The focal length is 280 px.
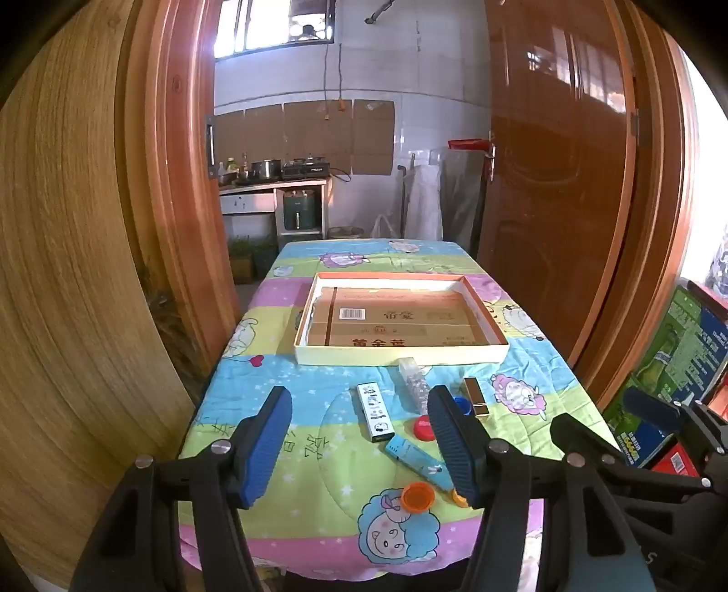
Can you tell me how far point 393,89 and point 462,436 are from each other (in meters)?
2.464

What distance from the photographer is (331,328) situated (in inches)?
17.07

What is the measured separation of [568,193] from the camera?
1.881 ft

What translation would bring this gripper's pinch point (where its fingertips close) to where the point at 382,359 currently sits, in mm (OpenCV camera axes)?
(28, 19, 232)

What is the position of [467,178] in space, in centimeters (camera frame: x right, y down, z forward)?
(69.9, -91.5, 157.0)

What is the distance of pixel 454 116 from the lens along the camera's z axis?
1.792m

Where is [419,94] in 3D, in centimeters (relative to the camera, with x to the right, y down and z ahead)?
(47.6, -181.5, 169.4)

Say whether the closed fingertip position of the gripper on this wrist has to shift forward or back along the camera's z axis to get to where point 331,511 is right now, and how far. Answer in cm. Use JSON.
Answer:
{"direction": "forward", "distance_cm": 7.6}

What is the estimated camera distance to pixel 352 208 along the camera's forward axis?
2.204 m

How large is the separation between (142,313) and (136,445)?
0.443 ft

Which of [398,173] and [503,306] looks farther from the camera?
[398,173]

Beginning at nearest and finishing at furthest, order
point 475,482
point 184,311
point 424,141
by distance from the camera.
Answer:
point 475,482 < point 184,311 < point 424,141

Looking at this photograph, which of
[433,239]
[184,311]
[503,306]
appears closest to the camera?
[184,311]

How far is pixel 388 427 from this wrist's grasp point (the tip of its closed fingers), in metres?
0.170

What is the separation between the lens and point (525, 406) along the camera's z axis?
30.0 centimetres

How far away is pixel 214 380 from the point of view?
1.094 ft

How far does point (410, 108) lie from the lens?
1768mm

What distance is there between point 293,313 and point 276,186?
147.3cm

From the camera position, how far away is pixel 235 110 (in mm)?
1670

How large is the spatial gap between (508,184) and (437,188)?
24.87 inches

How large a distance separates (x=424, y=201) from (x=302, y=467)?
1.589 meters

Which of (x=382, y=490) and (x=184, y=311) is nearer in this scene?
(x=382, y=490)

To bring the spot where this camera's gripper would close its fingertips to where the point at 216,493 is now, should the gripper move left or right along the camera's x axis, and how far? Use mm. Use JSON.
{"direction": "left", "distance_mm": 36}

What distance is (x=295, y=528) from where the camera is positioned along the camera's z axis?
0.620 ft

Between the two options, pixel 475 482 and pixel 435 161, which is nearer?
pixel 475 482

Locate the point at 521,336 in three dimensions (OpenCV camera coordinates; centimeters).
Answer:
(27.6, 3.1, 42.6)

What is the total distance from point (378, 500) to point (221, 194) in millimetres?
1960
